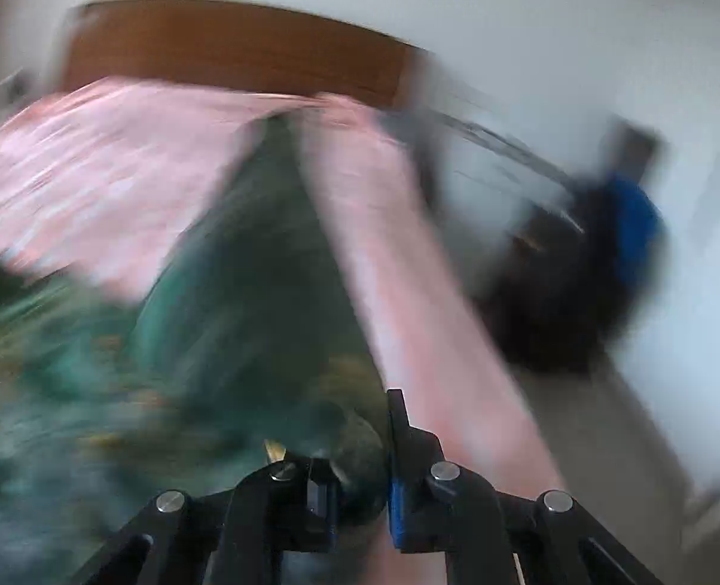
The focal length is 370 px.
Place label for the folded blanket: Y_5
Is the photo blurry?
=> Yes, much of the photo is blurry.
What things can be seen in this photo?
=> There is a bed with a headboard, a pink sheet, a green patterned cloth, a dark blurry object with a blue part by the wall, and the gripper's black jaws.
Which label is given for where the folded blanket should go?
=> The folded blanket should go to the place labelled Y_5.
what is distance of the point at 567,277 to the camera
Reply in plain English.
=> Roughly 1222 mm.
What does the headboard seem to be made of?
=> Brown wood
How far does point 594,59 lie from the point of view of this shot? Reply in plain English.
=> That's 1457 mm.
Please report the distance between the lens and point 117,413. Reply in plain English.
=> Depth: 221 mm.
